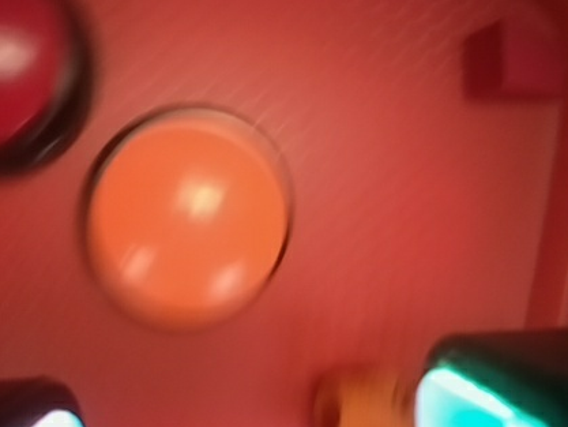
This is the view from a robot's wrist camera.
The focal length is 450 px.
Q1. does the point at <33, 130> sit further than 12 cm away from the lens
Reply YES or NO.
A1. YES

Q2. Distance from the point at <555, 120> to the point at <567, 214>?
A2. 5.1 cm

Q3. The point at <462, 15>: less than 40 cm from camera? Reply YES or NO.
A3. YES

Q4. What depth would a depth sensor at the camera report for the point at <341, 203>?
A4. 21.1 cm

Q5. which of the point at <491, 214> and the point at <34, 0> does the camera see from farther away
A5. the point at <491, 214>

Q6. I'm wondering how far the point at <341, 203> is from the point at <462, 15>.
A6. 11.3 cm

